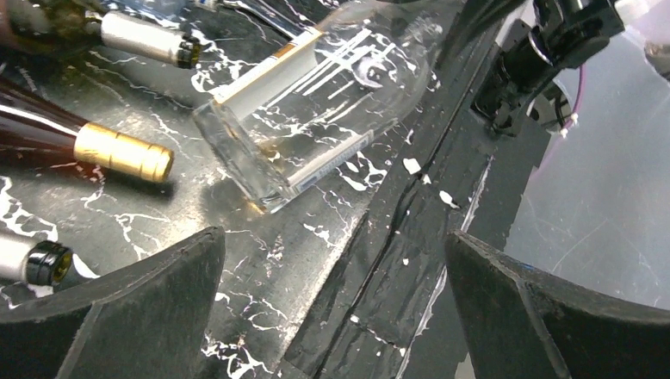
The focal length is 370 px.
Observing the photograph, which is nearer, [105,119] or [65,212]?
[65,212]

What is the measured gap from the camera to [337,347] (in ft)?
1.078

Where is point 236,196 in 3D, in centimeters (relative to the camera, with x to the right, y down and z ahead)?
(-9.0, 0.7, 34.2)

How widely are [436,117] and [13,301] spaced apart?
43.1cm

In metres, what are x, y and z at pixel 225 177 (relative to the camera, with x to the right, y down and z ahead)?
(-0.101, -0.011, 0.344)

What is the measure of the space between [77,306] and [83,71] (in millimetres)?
344

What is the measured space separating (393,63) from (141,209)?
0.235 metres

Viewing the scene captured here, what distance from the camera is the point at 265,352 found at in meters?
0.307

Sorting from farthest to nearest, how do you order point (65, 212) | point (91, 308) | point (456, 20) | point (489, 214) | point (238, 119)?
point (489, 214) > point (65, 212) > point (456, 20) > point (238, 119) > point (91, 308)

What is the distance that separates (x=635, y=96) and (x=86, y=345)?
0.760m

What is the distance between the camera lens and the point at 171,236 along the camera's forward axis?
1.030 feet

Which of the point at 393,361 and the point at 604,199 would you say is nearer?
the point at 393,361

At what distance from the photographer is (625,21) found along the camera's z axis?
37.4 cm

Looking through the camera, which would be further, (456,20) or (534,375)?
(456,20)

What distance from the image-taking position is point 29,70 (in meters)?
0.322

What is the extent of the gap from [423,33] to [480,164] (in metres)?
0.237

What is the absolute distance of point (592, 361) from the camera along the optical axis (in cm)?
6.2

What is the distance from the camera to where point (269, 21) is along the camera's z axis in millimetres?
408

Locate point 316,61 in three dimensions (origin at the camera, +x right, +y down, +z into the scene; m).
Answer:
(-0.012, -0.083, 0.243)

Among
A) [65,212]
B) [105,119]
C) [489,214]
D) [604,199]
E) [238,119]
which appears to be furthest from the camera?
[604,199]

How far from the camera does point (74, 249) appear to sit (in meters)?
0.290

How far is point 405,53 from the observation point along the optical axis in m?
0.242
